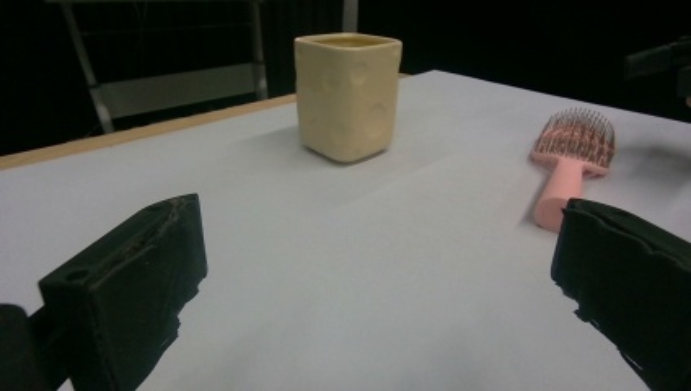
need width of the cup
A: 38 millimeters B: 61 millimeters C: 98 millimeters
C
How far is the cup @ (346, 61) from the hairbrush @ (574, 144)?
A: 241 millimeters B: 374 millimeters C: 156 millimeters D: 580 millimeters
A
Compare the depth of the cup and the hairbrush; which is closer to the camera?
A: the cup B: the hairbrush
A
